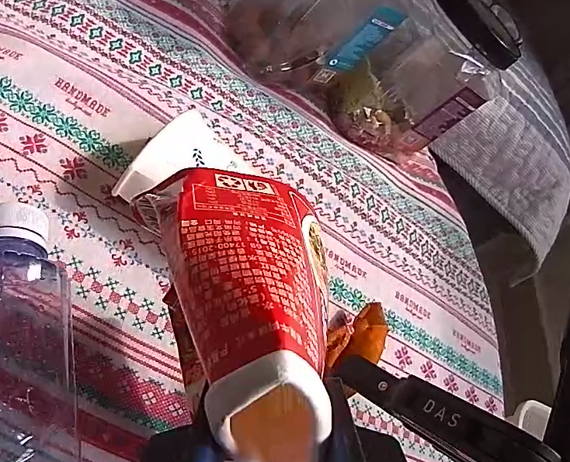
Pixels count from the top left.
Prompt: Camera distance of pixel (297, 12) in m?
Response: 0.349m

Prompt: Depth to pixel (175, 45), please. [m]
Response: 0.349m

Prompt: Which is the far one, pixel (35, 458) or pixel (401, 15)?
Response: pixel (401, 15)

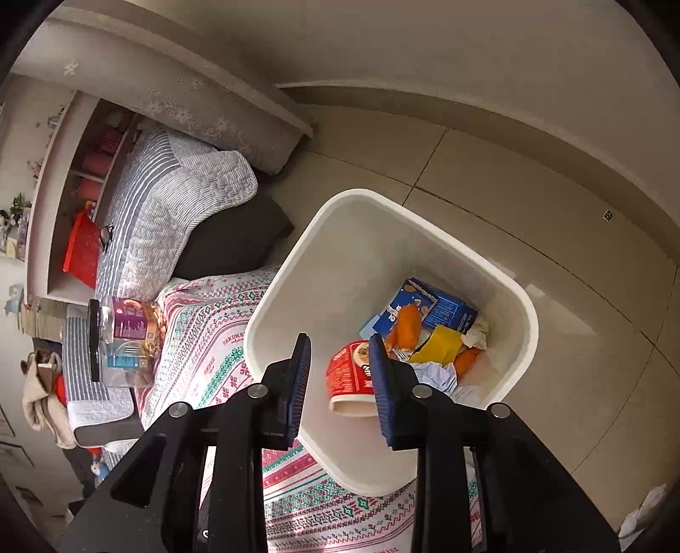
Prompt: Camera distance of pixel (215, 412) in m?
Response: 0.070m

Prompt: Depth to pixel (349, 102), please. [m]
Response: 0.596m

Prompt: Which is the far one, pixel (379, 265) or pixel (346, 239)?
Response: pixel (379, 265)

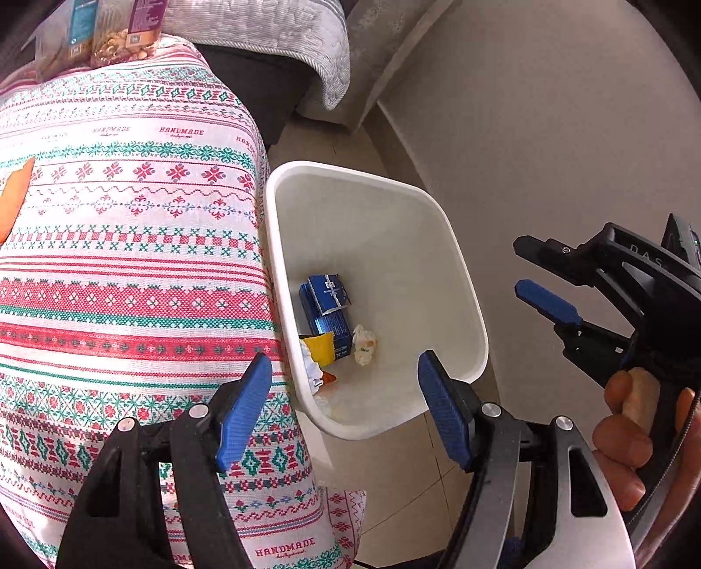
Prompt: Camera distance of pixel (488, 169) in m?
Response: 0.509m

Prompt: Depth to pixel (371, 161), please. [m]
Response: 0.732m

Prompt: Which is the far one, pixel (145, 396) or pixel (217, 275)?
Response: pixel (217, 275)

